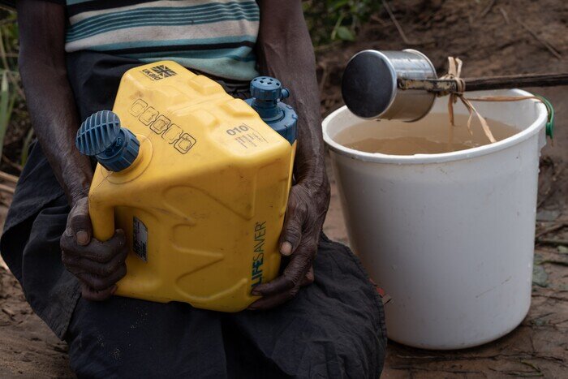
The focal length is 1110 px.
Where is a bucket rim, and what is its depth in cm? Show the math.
Position in the image: (443, 155)
Edges: (329, 148), (545, 124)
Apparent size = √((545 − 329)² + (148 − 124)²) = 217 px
Physical size ≈ 30.2 cm
Depth = focal length × physical size ÷ apparent size = 1110 × 30.2 ÷ 217 = 154.5 cm
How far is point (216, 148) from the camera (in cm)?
123.7
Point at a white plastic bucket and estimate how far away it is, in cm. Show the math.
Position in the image: (447, 228)
Edges: (445, 99), (447, 347)
Apparent size = √((447 − 445)² + (347 − 99)²) = 248 px
Physical size ≈ 36.3 cm
Depth = focal length × physical size ÷ apparent size = 1110 × 36.3 ÷ 248 = 162.5 cm
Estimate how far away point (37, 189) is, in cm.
157.2
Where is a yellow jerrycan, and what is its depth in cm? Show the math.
Position in the image: (193, 185)
Edges: (169, 61), (213, 309)
Apparent size = √((213 − 169)² + (309 − 61)²) = 252 px
Physical size ≈ 29.2 cm
Depth = focal length × physical size ÷ apparent size = 1110 × 29.2 ÷ 252 = 128.6 cm
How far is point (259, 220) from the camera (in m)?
1.308
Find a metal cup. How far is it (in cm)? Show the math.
Position in the image: (383, 85)
Edges: (342, 83), (436, 78)
Apparent size = √((436 − 342)² + (83 − 78)²) = 94 px
Physical size ≈ 13.3 cm
Depth = focal length × physical size ÷ apparent size = 1110 × 13.3 ÷ 94 = 157.1 cm
